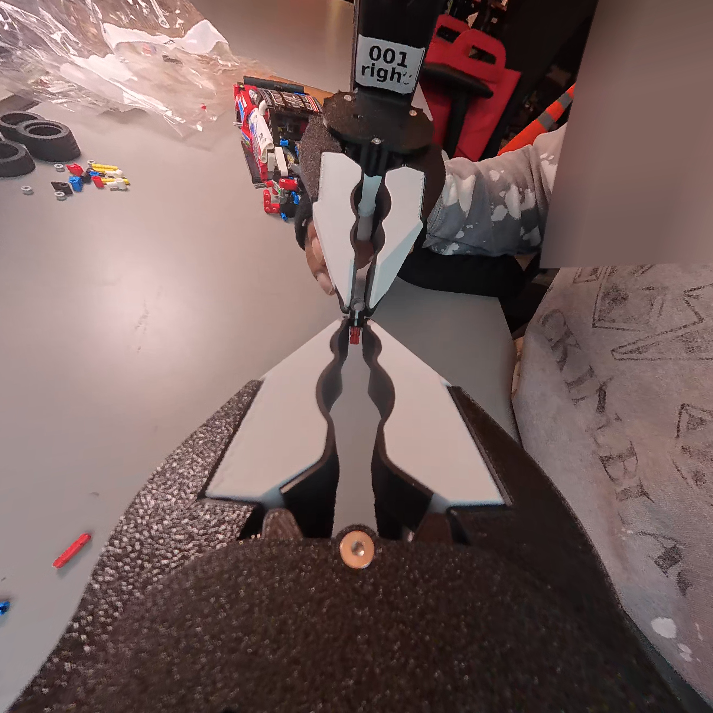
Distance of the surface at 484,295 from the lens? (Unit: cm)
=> 35.2
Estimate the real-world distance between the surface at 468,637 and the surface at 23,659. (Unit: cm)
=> 20.4
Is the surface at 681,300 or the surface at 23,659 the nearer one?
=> surface at 23,659
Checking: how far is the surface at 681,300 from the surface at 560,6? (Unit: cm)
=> 130.2
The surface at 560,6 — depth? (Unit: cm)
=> 88.5
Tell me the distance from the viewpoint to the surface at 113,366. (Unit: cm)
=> 21.1
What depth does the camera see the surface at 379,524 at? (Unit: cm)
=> 19.2
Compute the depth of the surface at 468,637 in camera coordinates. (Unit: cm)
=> 4.2
